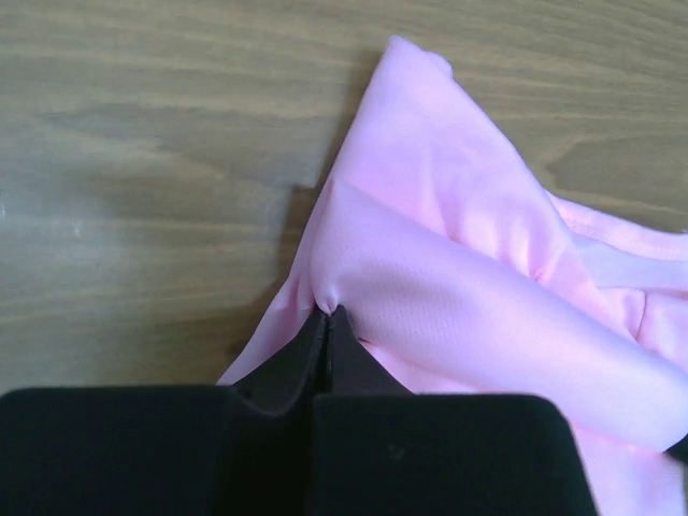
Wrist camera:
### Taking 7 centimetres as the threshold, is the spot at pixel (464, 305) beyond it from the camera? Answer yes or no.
yes

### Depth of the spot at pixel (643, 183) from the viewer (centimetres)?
21.4

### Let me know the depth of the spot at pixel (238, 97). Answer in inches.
5.4

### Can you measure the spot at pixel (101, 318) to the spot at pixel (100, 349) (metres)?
0.010

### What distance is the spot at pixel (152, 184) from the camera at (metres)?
0.129

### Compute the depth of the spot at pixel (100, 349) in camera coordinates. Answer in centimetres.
12.9

